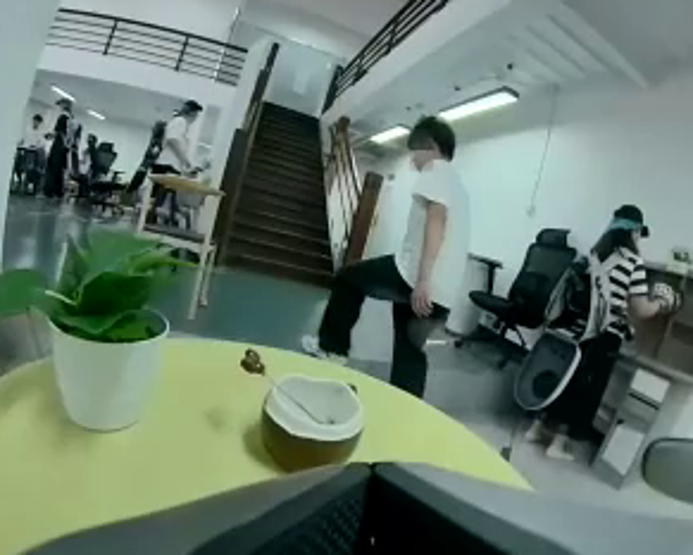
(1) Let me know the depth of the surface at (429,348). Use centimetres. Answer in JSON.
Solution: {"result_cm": 240.4}
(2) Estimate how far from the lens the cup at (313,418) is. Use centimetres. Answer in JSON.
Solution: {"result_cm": 32.8}
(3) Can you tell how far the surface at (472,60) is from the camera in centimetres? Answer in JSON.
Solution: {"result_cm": 276.8}
